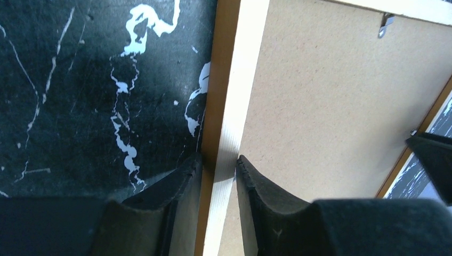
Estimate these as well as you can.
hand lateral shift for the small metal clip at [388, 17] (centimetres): right by 11.9
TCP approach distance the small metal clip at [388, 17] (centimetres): 8.1
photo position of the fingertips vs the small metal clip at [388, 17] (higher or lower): lower
